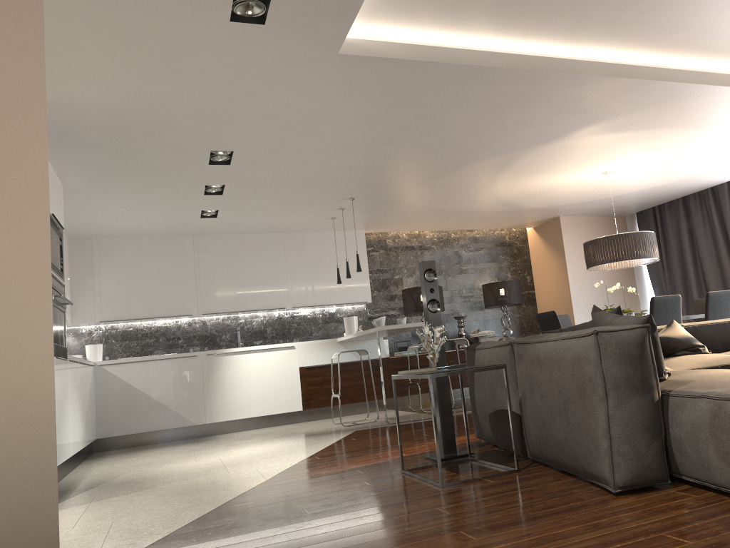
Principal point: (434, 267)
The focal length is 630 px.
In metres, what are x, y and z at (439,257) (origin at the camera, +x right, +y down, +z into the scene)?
(0.09, -0.16, 9.66)

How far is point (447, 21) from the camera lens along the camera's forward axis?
3.92 meters

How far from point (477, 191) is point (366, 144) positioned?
2.32 m

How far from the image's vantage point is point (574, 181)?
749 cm

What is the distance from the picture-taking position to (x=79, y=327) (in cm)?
764

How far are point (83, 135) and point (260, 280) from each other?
12.6ft

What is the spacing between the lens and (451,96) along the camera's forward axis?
4.60m

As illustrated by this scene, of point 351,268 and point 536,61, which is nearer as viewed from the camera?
point 536,61

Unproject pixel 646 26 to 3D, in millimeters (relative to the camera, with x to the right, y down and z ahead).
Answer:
(1444, -1641, 4261)

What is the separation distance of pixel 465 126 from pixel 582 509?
3.54 metres

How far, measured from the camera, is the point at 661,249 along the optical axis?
31.8 ft

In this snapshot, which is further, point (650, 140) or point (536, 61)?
point (650, 140)

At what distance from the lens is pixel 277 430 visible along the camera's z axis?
7134 mm

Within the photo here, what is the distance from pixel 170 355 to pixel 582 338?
235 inches

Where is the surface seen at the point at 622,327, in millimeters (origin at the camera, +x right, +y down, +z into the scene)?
(814, 256, 2705)

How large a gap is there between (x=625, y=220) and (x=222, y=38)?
787 centimetres

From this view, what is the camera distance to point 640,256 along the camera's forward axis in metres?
6.73

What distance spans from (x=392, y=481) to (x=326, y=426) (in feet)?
12.3

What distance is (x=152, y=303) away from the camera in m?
7.70

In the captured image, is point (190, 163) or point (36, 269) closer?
point (36, 269)

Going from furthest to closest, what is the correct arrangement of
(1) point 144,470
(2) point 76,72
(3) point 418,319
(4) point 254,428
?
(3) point 418,319
(4) point 254,428
(1) point 144,470
(2) point 76,72

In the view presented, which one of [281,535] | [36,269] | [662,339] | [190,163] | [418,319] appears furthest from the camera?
[418,319]

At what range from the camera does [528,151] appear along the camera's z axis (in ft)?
20.1
